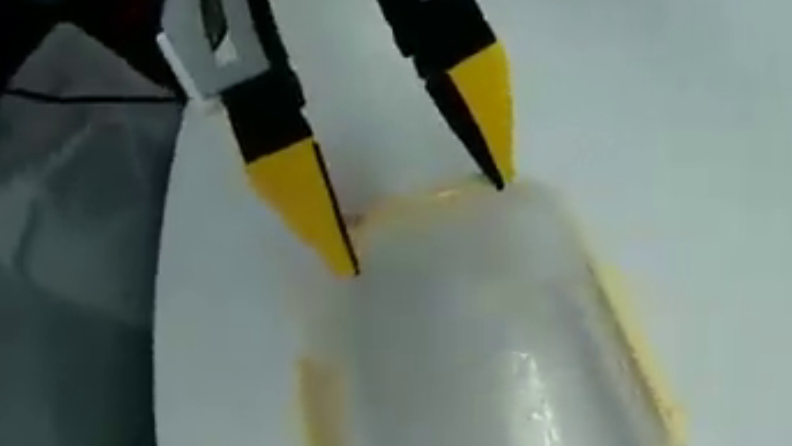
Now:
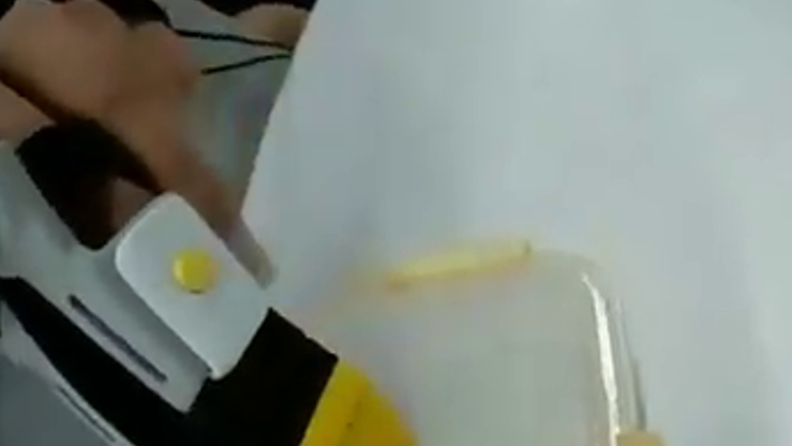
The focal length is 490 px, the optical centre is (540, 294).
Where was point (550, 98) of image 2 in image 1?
hidden
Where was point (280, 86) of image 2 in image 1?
[176, 132]
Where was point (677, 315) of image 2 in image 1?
[591, 252]
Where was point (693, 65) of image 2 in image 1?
[561, 76]
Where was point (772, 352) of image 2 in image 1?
[671, 265]
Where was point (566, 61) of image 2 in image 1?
hidden
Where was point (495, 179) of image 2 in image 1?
[413, 177]
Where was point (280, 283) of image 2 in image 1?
[214, 298]
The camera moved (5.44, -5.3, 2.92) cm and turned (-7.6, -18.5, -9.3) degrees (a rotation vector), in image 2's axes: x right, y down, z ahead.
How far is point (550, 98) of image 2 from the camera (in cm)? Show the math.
Match in image 1: hidden, so can't triangulate
Depth ≈ 26.7 cm
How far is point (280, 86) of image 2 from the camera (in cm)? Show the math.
Match in image 1: (176, 132)
Lens distortion: too large to triangulate
Depth ≈ 37.3 cm
